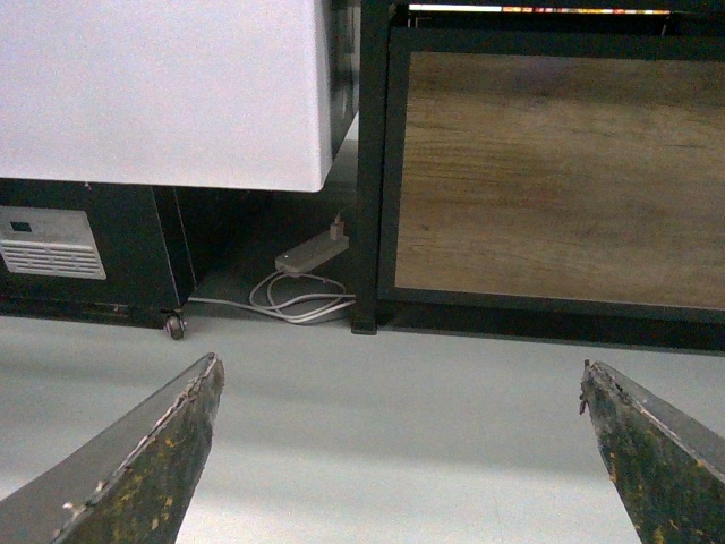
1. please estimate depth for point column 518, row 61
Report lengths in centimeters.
64.0
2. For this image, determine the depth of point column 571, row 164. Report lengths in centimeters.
72.5
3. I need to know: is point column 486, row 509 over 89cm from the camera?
nope
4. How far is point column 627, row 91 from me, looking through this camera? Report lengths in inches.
25.6
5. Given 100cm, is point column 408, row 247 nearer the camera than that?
yep
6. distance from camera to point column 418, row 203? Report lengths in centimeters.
77.7
